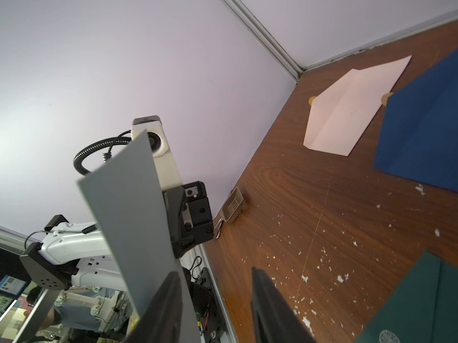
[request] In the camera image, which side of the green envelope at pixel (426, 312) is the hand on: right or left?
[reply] left
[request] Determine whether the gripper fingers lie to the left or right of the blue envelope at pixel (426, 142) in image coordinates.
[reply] left
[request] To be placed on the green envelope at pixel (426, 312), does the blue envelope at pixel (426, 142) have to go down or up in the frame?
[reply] down
